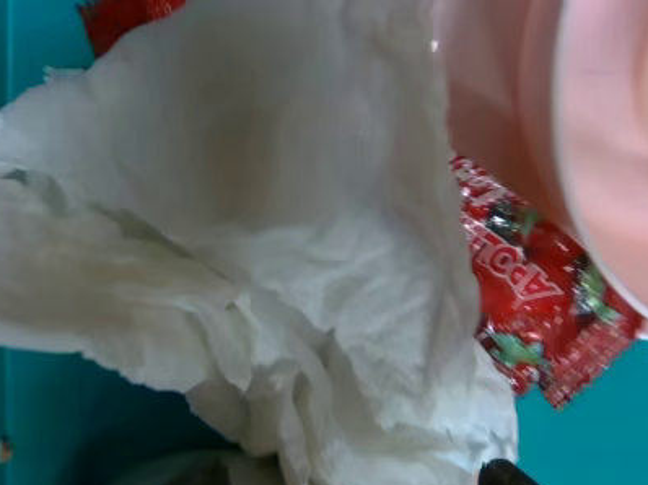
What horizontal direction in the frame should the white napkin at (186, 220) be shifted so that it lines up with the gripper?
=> right
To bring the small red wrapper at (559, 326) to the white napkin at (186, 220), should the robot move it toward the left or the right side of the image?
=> left
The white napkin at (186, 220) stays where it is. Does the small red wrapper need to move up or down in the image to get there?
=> up
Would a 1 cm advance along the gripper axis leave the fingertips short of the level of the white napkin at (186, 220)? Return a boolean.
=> true
